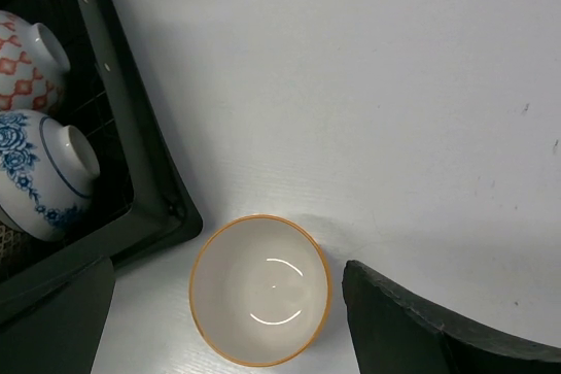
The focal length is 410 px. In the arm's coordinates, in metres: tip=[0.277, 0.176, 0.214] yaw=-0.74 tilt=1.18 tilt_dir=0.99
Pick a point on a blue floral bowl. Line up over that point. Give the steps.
Blue floral bowl: at (38, 164)
Where the gripper would land: (328, 304)
Gap right in the picture ≈ -0.182 m
Gap up in the picture ≈ 0.097 m
Picture right, in the arm's axes = (cos(yaw), sin(yaw)) = (cos(-0.74), sin(-0.74)) = (0.738, -0.674)
Picture up, in the arm's axes = (-sin(yaw), cos(yaw)) = (0.674, 0.738)
Move = gap right · picture right + gap up · picture up = -0.182 · (0.738, -0.674) + 0.097 · (0.674, 0.738) = (-0.069, 0.194) m
New position = tip + move = (0.277, 0.176) + (-0.069, 0.194) = (0.208, 0.370) m
Distance to move = √((-0.069)² + 0.194²) = 0.206 m
Lined up before moving (within 0.02 m)? 0.206 ≥ 0.02, so no
